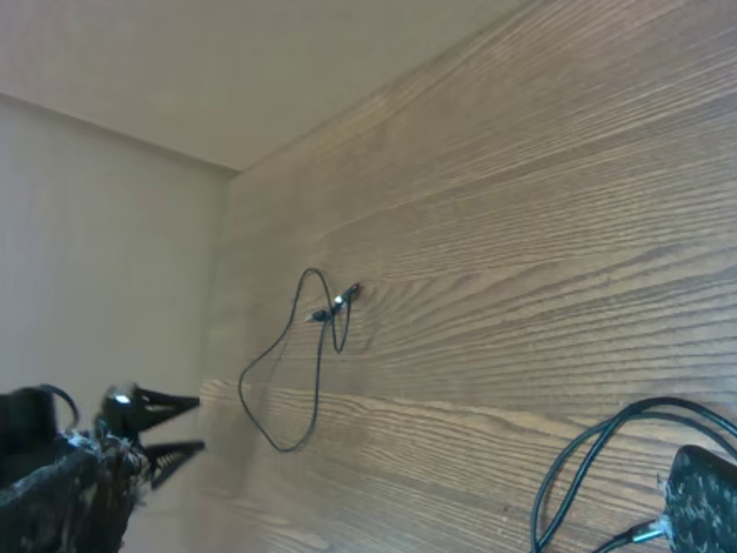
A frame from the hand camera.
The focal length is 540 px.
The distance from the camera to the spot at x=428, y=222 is 0.56 meters.
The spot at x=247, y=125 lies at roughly 0.82 meters from the camera.
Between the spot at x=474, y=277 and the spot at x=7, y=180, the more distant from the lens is the spot at x=7, y=180.
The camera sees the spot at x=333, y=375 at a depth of 0.65 meters.
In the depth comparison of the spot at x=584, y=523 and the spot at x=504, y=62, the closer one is the spot at x=584, y=523.
